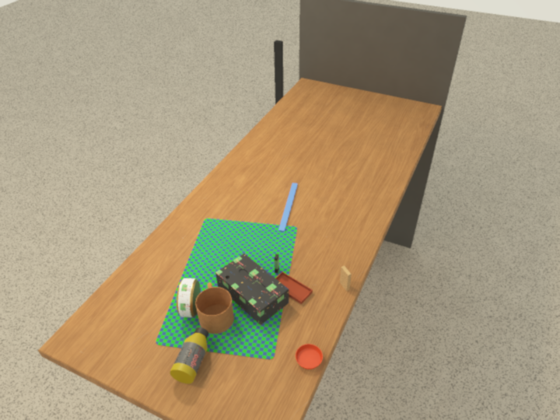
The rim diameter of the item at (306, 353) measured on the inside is 2.2 inches.
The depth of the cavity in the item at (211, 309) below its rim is 2.5 inches.
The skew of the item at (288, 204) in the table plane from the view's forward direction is 12°.
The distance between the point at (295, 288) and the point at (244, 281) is 5.0 inches.
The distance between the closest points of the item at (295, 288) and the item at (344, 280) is 2.9 inches.
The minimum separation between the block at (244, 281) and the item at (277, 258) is 1.5 inches.
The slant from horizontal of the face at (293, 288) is 1°.
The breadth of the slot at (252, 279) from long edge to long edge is 0.6 inches.
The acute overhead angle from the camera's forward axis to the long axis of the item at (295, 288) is 50°.
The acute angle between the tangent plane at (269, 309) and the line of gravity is 1°.
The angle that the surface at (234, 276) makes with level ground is 1°.
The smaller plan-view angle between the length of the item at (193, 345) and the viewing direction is 16°.
